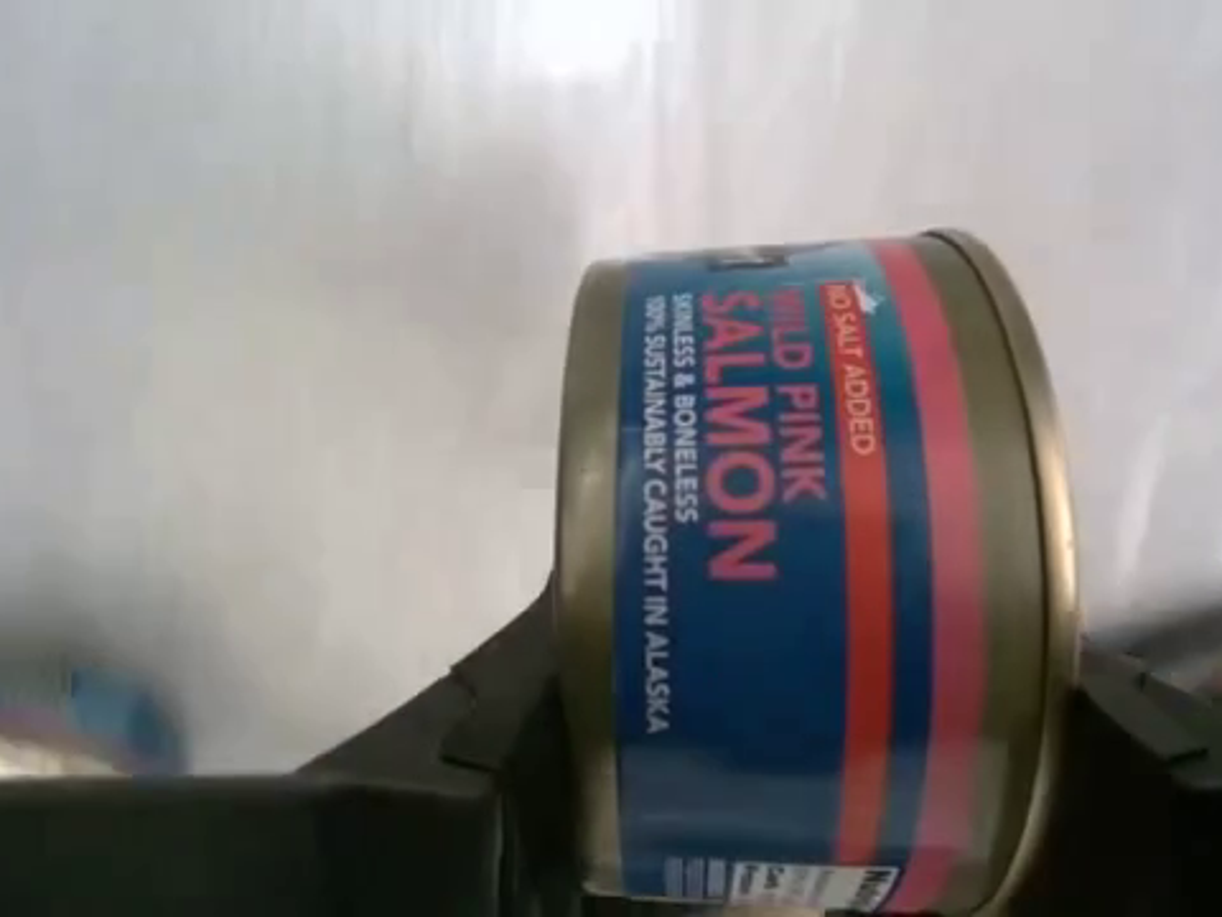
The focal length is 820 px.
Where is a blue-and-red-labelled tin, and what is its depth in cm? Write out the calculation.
Pixel: (821, 622)
Endpoints: (560, 596), (1070, 565)
Size in pixels = √((1070 - 560)² + (596 - 565)²) = 511 px
Actual size ≈ 4.5 cm
Depth = focal length · actual size / size in pixels = 820 · 4.5 / 511 = 7.2 cm
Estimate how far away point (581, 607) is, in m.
0.071
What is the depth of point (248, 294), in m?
0.193
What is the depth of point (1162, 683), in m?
0.072
